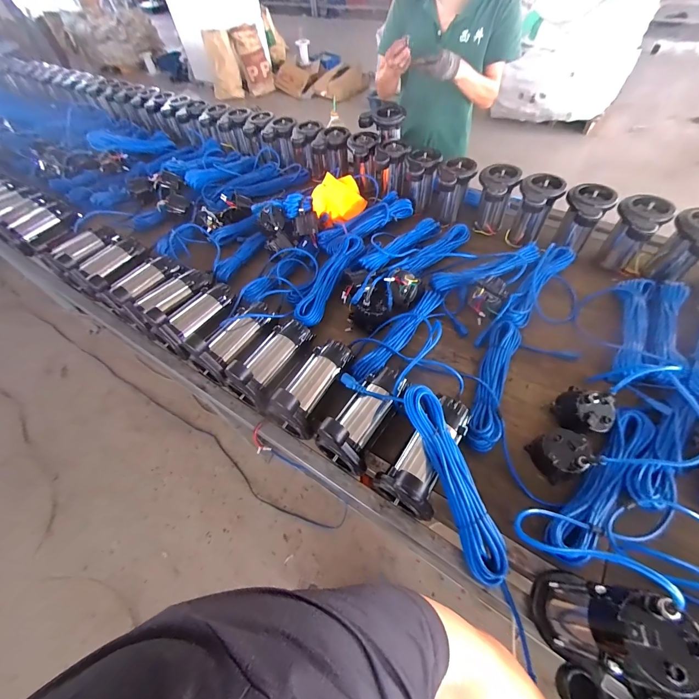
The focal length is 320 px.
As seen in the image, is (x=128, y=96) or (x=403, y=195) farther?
(x=128, y=96)

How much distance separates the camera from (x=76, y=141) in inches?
57.86

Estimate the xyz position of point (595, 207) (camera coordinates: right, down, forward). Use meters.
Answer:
(0.661, -0.383, 0.867)

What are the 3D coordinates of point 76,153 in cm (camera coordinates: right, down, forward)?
(-124.6, -89.3, 147.2)

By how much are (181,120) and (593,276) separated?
1.742 m

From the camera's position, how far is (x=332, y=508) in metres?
1.441

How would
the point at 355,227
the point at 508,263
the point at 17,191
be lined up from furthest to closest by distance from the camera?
1. the point at 17,191
2. the point at 355,227
3. the point at 508,263

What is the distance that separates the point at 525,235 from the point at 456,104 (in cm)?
56.4

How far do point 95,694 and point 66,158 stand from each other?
203.1 centimetres

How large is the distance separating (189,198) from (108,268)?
47.1 cm

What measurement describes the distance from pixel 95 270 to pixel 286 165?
84.0cm

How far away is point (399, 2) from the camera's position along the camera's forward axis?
3.650ft

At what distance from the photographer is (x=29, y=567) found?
3.885 ft

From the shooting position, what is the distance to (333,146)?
1.201m

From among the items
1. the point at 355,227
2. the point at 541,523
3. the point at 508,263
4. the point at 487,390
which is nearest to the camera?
the point at 541,523

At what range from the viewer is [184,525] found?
1.375 meters

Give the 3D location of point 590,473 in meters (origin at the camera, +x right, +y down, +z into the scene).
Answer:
(0.473, 0.244, 0.633)

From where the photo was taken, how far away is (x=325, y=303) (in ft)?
3.021

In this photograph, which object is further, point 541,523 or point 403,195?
point 403,195

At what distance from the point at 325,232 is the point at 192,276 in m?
0.444

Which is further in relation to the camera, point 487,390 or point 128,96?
point 128,96

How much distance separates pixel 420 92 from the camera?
3.916 ft

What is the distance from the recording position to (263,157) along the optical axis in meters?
1.398
